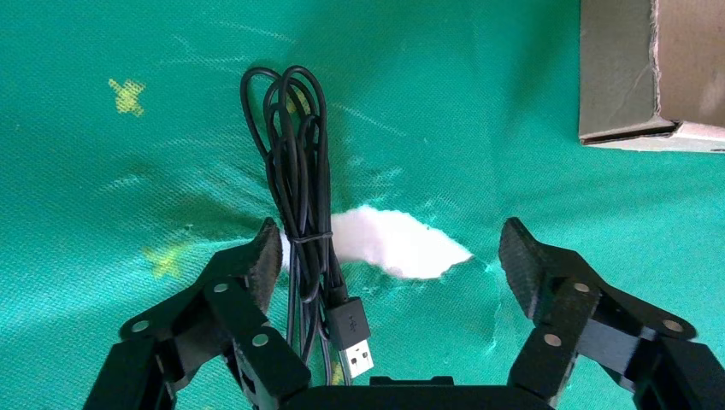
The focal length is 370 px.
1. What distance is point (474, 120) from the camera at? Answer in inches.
7.0 inches
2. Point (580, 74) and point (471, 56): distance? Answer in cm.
6.5 centimeters
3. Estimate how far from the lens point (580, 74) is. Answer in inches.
7.6 inches
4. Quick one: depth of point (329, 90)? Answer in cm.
15.9 centimeters
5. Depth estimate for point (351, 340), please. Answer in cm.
14.2 centimeters
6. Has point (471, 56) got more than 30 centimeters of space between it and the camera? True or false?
False
